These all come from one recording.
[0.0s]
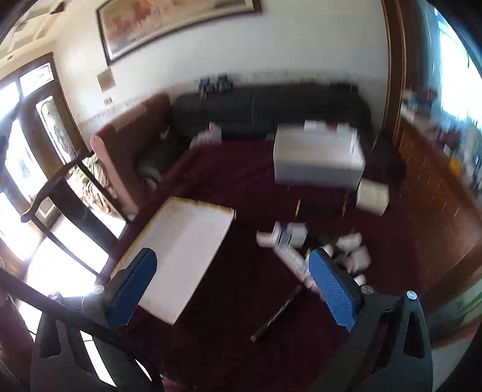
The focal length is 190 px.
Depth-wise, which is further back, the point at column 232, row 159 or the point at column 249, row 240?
The point at column 232, row 159

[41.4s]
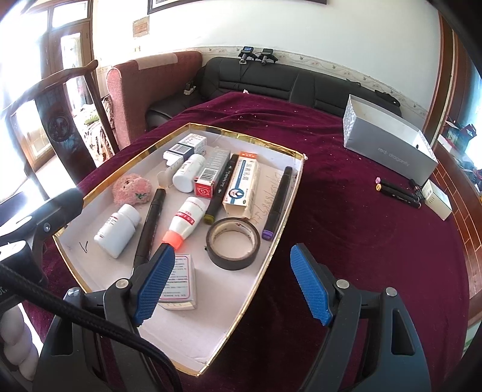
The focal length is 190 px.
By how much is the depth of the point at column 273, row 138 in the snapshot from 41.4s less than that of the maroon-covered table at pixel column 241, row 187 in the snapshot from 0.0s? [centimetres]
21.3 centimeters

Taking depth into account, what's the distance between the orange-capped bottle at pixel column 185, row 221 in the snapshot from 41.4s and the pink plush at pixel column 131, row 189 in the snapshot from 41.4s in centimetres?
~9.4 centimeters

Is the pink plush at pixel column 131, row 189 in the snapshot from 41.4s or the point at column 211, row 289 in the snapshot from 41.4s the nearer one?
The point at column 211, row 289 in the snapshot from 41.4s

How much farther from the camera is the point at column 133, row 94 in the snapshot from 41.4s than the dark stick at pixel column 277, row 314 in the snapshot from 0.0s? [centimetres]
67.2 centimeters

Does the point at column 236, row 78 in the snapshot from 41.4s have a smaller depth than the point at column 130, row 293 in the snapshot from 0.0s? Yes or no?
No

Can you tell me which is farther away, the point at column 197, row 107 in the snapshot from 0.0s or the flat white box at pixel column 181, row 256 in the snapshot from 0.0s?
The point at column 197, row 107 in the snapshot from 0.0s

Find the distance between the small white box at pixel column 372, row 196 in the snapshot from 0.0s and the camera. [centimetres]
~41.9 centimeters

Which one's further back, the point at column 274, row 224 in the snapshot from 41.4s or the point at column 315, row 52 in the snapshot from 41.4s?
The point at column 315, row 52 in the snapshot from 41.4s

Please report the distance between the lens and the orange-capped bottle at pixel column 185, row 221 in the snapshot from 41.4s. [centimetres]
~19.1 centimeters

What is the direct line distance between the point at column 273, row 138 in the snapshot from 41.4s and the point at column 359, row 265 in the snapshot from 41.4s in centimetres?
~30.3 centimeters

